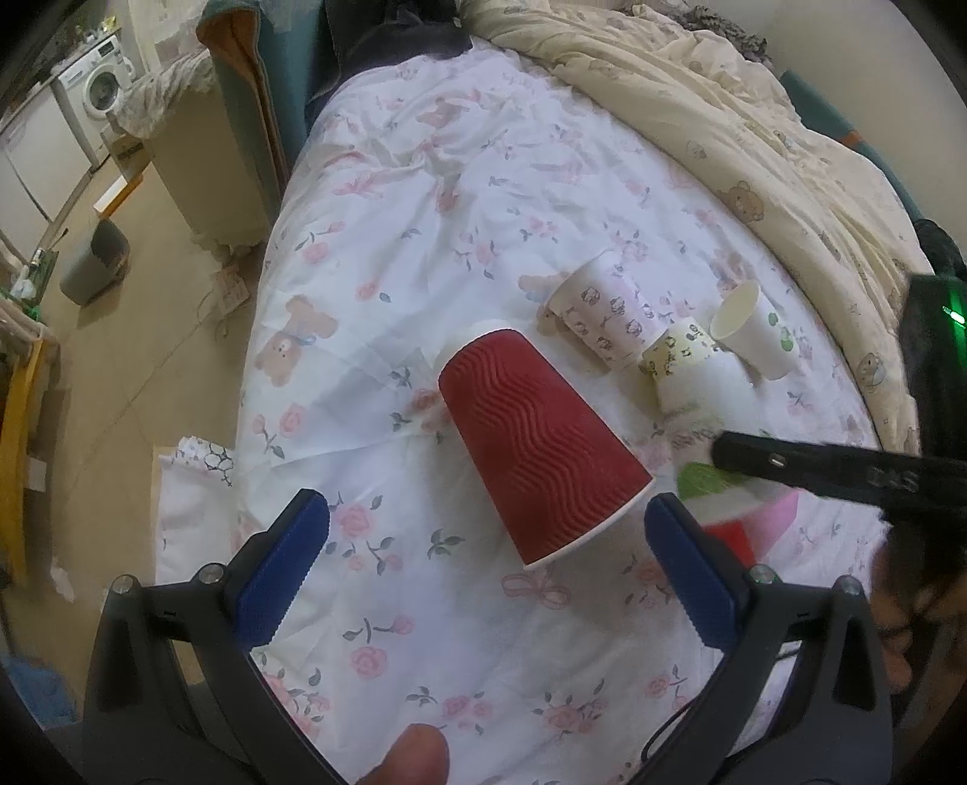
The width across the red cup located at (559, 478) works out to 6.6 centimetres.
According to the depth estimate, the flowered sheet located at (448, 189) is 30.6 centimetres from the camera.
